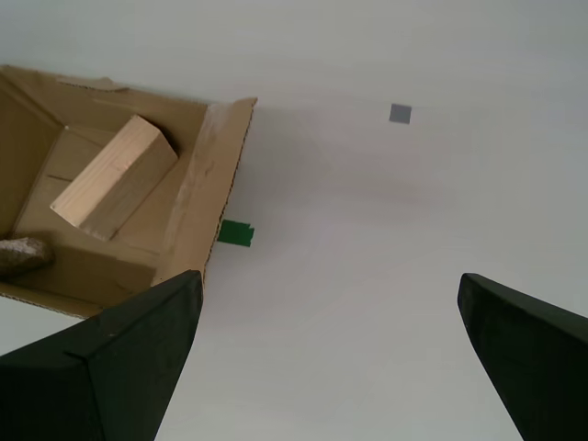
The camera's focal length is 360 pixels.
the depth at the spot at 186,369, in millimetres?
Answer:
363 millimetres
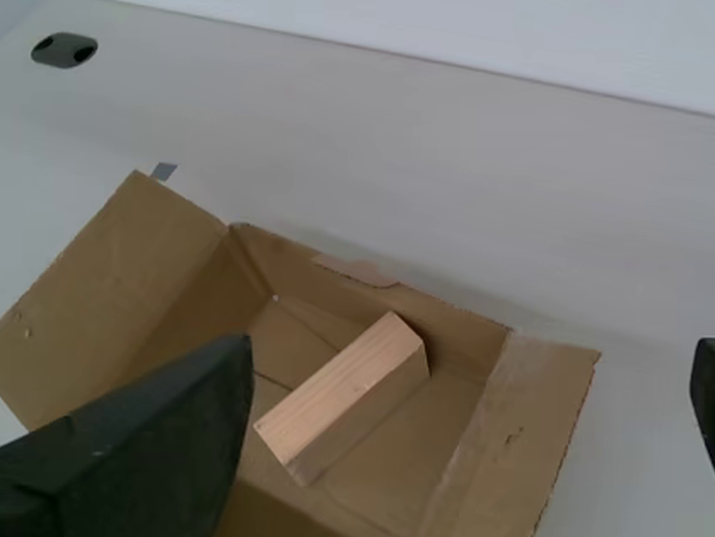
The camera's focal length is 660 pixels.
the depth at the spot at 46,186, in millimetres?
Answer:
736 millimetres
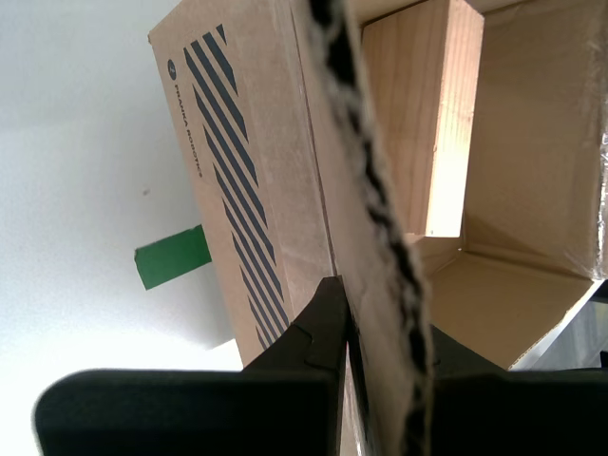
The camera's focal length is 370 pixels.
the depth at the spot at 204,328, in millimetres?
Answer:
202 millimetres
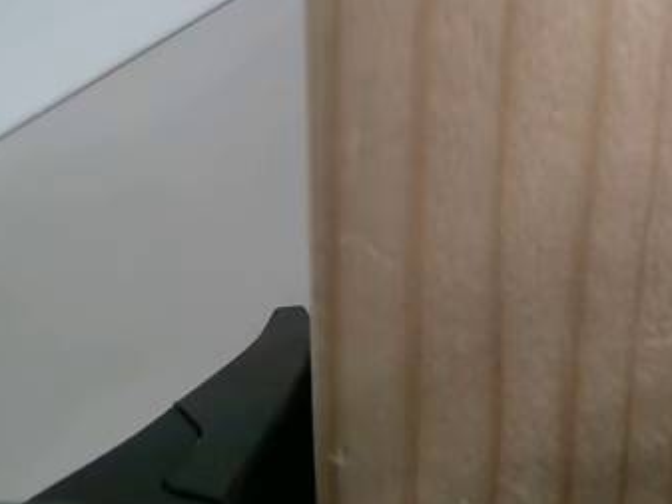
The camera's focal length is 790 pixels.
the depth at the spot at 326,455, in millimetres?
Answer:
68 millimetres
